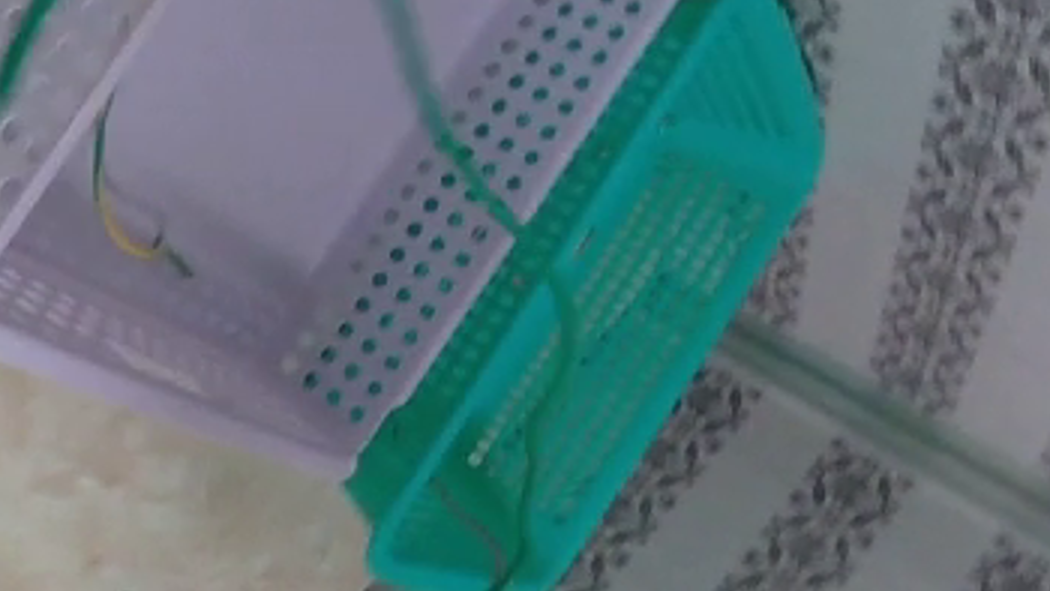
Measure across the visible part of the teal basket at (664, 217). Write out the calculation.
Physical span ~ 35.6 cm
Opposite edges: (409, 590), (794, 43)
Apparent span = sqrt((794 - 409)**2 + (590 - 43)**2) = 669 px
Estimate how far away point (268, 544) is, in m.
0.69
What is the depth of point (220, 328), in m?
0.55
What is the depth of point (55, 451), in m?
0.51
